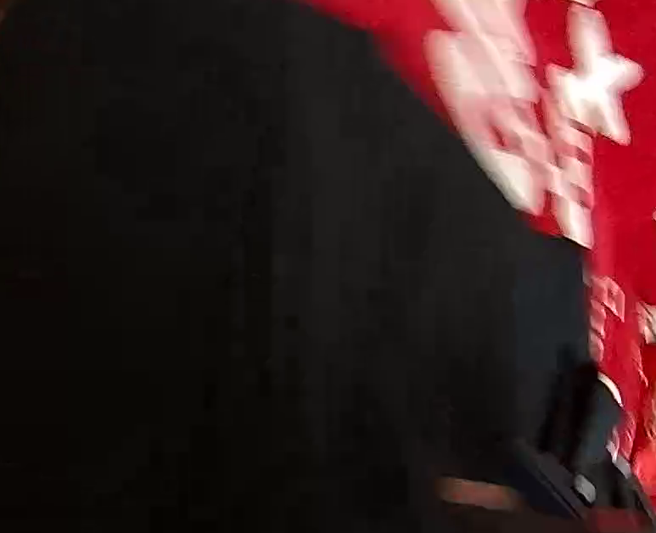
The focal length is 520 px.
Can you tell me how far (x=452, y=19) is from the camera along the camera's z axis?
0.309m

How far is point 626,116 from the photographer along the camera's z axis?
0.519 m

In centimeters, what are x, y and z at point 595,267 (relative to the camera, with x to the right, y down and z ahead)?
(35.7, 0.3, 63.2)

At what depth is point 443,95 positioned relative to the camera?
0.290 m

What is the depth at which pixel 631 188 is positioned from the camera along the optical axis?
2.084 ft

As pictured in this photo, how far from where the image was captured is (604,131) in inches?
21.29

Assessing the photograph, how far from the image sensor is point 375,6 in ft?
0.807

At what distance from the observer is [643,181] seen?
619mm

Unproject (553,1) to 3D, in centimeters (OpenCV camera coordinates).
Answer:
(21.5, -22.5, 39.6)

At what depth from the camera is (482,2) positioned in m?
0.350

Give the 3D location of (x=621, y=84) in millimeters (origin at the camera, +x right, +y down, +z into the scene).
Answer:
(326, -183, 476)

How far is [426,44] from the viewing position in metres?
0.280
